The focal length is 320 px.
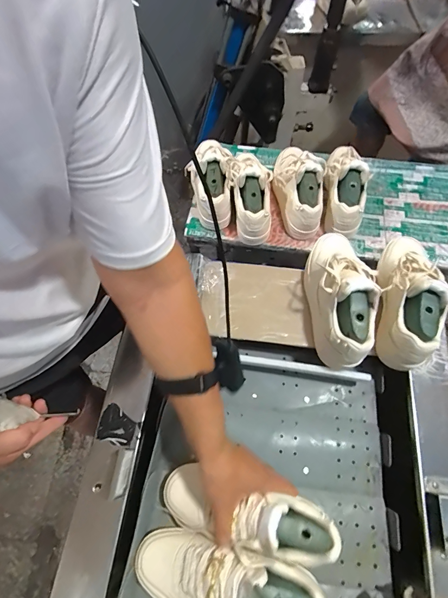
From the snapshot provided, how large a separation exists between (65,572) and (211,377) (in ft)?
1.169

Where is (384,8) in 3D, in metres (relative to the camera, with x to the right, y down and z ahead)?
(0.548, -0.991, 1.103)

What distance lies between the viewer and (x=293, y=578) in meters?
0.421

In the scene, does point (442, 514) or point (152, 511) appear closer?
point (442, 514)

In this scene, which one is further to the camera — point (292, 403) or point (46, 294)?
point (292, 403)

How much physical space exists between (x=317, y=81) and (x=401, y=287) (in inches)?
33.21

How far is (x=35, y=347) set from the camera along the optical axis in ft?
1.337

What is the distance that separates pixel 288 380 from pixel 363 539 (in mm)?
266

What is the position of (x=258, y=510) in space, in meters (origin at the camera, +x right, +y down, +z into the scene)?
(0.047, 0.286, 0.437)

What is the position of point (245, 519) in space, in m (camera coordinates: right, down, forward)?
(0.029, 0.294, 0.431)

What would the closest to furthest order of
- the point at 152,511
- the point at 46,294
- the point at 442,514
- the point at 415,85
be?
the point at 46,294 < the point at 442,514 < the point at 152,511 < the point at 415,85

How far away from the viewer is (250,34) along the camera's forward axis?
0.898 metres

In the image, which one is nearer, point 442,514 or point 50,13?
point 50,13

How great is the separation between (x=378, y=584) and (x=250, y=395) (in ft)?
1.074

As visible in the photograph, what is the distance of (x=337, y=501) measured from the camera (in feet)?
1.744

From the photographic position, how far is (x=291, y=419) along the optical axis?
23.40 inches

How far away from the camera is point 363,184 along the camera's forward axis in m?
0.723

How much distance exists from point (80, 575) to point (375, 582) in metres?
0.428

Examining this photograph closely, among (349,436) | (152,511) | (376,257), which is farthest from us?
(376,257)

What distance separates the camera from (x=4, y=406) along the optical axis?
448 mm

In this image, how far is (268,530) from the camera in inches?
15.89

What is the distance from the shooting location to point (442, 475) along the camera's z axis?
51.6 centimetres

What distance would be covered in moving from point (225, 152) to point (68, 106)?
661mm
